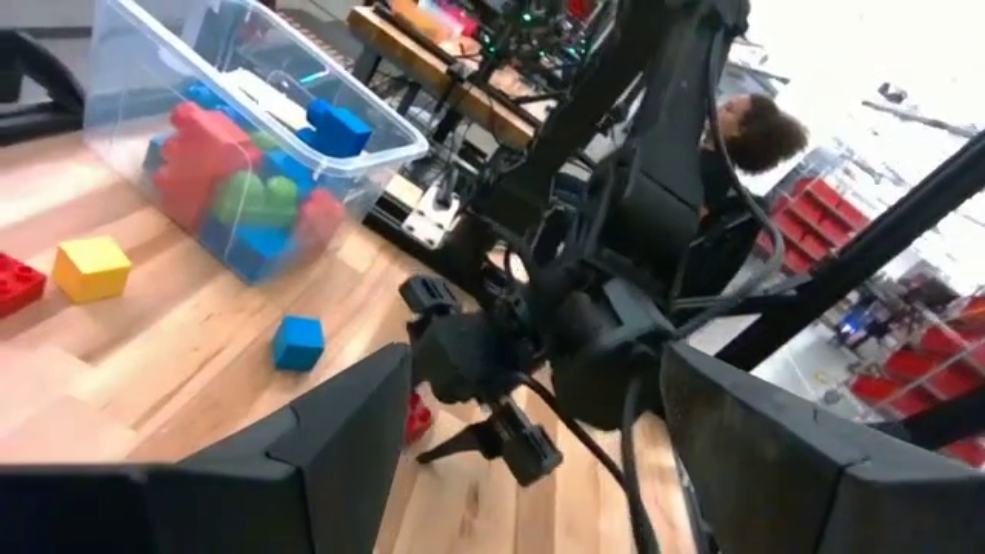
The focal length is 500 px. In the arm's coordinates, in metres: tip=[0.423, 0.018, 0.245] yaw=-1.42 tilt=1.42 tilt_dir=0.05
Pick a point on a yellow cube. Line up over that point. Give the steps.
Yellow cube: pixel (90, 274)
Where the gripper would land: below the picture
Error right in the picture ≈ -0.184 m
Error up in the picture ≈ 0.193 m
Picture right, in the arm's axes = (cos(yaw), sin(yaw)) = (cos(-1.42), sin(-1.42)) = (0.150, -0.989)
Picture up, in the arm's axes = (-sin(yaw), cos(yaw)) = (0.989, 0.150)
Move = error right × picture right + error up × picture up = -0.184 × (0.150, -0.989) + 0.193 × (0.989, 0.150) = (0.163, 0.211) m
Target = tip + move = (0.423, 0.018) + (0.163, 0.211) = (0.586, 0.229) m
Length of the move = √(0.163² + 0.211²) = 0.267 m
Lined up before moving (within 0.02 m)? 0.267 ≥ 0.02, so no
